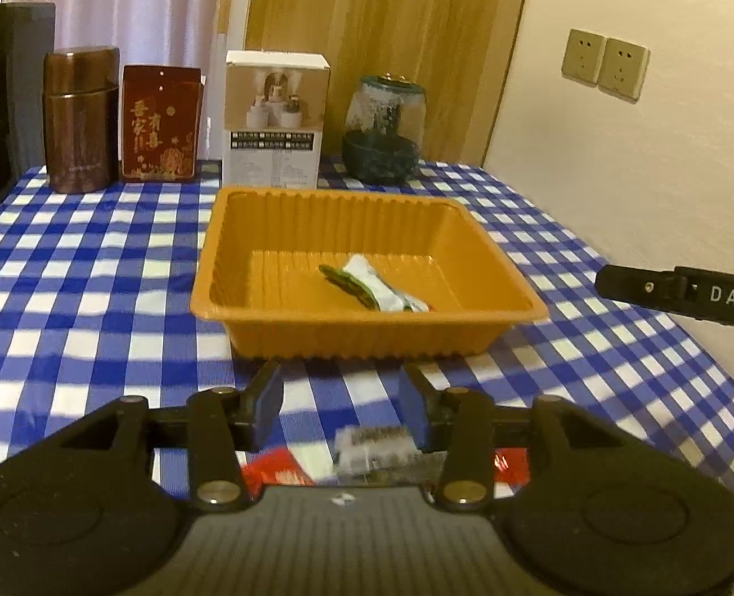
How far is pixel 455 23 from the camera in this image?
62.2 centimetres

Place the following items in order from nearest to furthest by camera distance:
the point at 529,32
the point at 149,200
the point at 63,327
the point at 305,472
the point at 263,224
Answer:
the point at 305,472 → the point at 63,327 → the point at 263,224 → the point at 149,200 → the point at 529,32

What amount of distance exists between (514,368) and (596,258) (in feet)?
1.121

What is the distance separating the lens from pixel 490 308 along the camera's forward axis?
0.380 metres

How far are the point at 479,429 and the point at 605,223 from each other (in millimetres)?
630

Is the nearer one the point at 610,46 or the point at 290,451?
the point at 290,451

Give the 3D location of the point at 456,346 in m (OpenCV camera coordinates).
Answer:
(0.075, 0.041, 0.346)

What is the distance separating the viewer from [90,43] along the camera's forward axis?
38.65 inches

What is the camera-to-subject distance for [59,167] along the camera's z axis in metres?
0.424

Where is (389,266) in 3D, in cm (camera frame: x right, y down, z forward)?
(2.4, -3.4, 45.8)

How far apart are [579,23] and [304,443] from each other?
74.2cm

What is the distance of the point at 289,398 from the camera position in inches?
11.55

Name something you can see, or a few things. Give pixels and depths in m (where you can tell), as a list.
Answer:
- orange plastic tray (241, 261)
- glass jar (385, 129)
- brown canister (81, 121): 0.406 m
- white box (275, 118): 0.491 m
- red packet (278, 471): 0.220 m
- blue-and-white checked cloth (72, 278): 0.329 m

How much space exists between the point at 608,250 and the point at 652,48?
0.328 m

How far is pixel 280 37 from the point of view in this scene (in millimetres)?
542

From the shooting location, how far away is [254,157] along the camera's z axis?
0.518 m

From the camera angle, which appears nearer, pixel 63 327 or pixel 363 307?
pixel 63 327

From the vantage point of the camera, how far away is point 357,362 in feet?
1.099
